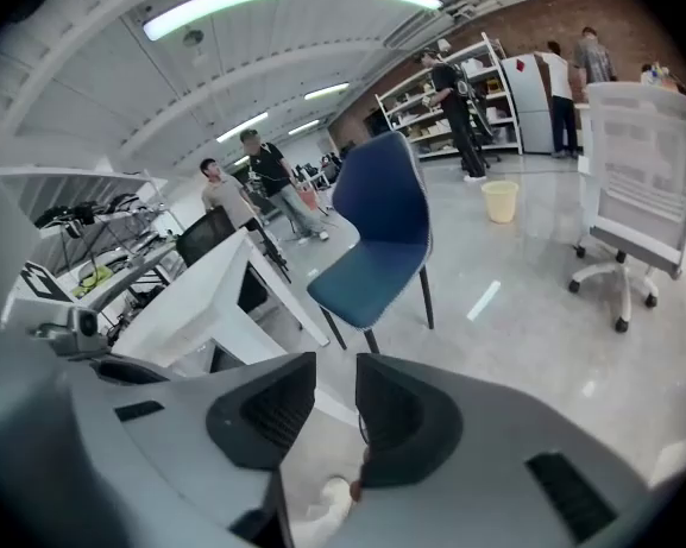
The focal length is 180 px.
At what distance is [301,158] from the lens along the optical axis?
514.3 cm

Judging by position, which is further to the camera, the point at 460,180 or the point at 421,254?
the point at 460,180

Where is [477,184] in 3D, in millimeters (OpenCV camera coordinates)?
(1628, -1058, 1744)

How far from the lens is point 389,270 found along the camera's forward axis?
2.042 ft

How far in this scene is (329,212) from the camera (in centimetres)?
354.0

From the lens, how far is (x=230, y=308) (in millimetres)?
250

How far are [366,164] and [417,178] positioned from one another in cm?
24.7

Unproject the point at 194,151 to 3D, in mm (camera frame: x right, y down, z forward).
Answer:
(-3688, -3043, 3110)

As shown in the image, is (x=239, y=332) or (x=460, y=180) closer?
(x=239, y=332)

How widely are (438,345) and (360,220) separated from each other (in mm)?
668

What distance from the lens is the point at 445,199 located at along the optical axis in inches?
71.66

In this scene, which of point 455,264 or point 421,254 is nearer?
point 421,254

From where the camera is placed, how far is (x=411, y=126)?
335.7 cm

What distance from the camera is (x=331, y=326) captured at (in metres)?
0.863

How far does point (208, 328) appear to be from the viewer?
222 millimetres

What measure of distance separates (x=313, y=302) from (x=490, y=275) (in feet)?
4.136

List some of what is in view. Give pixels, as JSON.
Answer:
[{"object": "white shoe", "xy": [327, 499]}]

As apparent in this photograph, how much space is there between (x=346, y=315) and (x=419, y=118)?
15.113 feet
